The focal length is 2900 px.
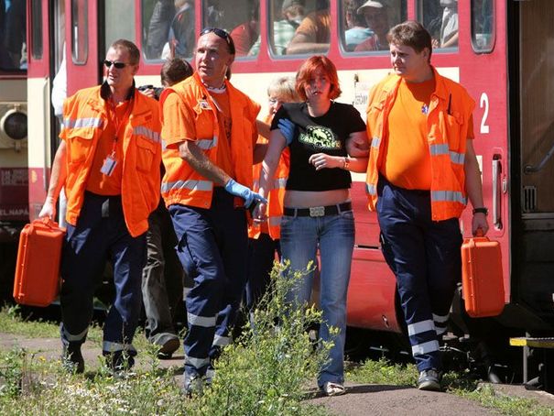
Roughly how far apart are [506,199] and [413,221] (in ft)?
3.23

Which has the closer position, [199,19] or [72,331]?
[72,331]

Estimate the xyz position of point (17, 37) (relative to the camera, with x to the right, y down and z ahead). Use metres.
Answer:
(-2.47, -1.63, 27.74)

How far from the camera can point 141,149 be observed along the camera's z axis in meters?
16.9

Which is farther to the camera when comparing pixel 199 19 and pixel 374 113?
pixel 199 19

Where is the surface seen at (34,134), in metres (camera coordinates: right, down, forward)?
(-2.13, -0.65, 25.47)

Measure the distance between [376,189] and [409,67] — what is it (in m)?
0.81

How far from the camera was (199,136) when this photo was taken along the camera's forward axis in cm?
1563

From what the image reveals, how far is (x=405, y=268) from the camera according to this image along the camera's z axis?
1609cm

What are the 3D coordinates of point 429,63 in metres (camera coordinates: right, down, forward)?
(0.83, -0.79, 15.95)

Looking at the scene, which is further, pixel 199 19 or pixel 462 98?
pixel 199 19

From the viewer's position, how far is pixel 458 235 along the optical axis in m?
16.1

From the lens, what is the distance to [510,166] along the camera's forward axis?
1679cm

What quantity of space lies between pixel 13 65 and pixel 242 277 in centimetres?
1191

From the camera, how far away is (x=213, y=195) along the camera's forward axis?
51.5 ft

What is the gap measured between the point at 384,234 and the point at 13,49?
1191 cm

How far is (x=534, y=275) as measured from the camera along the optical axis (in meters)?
17.2

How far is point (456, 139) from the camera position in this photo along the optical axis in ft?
51.6

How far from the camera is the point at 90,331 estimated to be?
2205cm

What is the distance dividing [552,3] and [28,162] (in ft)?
30.8

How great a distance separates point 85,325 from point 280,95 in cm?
183
